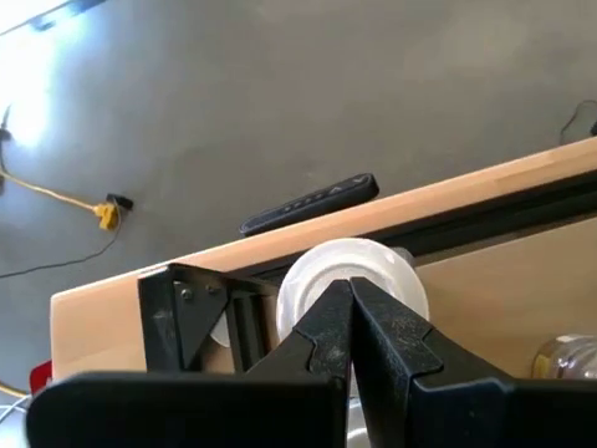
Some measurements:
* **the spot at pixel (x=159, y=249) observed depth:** 1.254 m.
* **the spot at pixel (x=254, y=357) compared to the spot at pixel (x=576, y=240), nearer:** The spot at pixel (x=576, y=240).
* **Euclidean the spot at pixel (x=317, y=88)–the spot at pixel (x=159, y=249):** 0.686 m.
